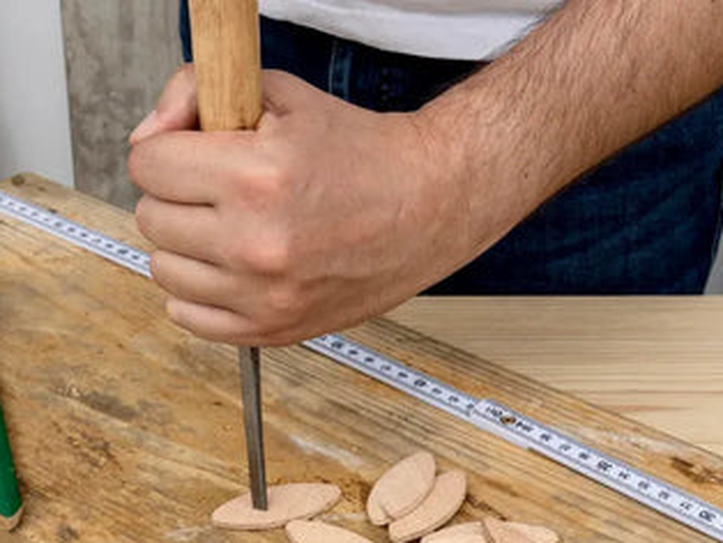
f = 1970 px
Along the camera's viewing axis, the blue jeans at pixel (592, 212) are 111.2 cm out.
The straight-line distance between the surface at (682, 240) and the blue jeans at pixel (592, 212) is 6.9 cm.
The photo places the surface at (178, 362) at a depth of 97.2 cm.
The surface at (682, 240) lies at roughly 114.8 cm from the camera.
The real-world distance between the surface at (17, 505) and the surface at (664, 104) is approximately 33.6 cm.
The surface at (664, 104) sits 87.1 cm from the camera.
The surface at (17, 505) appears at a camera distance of 86.8 cm.
